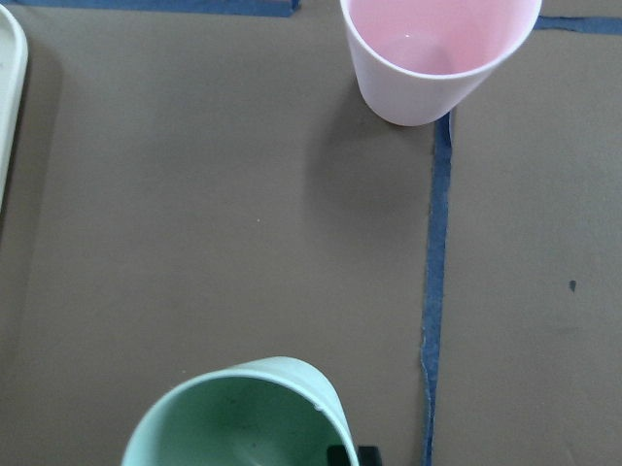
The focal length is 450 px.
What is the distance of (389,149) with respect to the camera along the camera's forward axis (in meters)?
0.249

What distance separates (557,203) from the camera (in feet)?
0.790

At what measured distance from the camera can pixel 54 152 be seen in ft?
0.860

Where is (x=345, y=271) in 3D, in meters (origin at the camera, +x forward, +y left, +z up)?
(0.245, -0.018, -0.022)

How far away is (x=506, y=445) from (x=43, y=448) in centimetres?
24.9

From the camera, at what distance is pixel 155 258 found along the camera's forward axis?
0.827ft

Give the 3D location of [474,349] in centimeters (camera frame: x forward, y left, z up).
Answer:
(23.6, -8.5, -6.2)

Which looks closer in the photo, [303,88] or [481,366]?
[481,366]

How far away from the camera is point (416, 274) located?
0.794 ft

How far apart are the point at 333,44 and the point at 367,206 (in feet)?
0.314

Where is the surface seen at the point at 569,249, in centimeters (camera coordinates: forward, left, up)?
(23.8, -13.6, -0.9)

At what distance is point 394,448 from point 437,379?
0.042 m

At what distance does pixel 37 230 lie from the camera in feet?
0.847

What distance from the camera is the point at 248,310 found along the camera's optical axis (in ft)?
0.807

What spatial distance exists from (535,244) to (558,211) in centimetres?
2.2

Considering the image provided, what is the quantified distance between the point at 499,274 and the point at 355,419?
4.27 inches

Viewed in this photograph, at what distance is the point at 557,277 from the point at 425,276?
2.71 inches

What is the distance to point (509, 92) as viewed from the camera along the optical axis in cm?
24.8

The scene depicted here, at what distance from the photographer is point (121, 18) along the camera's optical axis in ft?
0.879
